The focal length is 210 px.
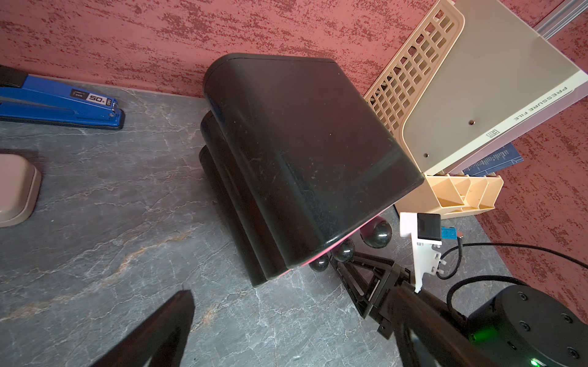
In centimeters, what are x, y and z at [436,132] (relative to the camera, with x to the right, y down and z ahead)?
(27.7, -8.8, 39.6)

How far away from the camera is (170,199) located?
0.29 metres

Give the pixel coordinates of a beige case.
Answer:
(16, 190)

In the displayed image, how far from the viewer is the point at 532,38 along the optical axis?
28.4cm

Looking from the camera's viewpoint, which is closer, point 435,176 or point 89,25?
point 89,25

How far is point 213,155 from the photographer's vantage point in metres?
0.25

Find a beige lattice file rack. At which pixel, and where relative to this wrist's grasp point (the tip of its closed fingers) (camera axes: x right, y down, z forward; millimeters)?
(414, 79), offset (255, -251, 336)

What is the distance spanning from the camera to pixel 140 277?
0.791ft

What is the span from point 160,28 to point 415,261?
47.8cm

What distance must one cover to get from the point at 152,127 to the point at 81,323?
9.97 inches

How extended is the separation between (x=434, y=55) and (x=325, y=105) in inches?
12.94

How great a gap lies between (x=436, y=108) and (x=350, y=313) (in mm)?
380

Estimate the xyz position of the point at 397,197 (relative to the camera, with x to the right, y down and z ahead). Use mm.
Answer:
(100, 14, 198)

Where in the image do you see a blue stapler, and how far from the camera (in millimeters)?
(63, 105), 268 millimeters

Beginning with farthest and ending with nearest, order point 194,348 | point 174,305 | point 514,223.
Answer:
1. point 514,223
2. point 194,348
3. point 174,305

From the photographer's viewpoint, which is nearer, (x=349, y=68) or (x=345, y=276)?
(x=345, y=276)

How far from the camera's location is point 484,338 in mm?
186

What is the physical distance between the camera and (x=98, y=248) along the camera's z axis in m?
0.24

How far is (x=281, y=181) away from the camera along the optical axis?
174 millimetres

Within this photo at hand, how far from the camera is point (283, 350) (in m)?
0.26
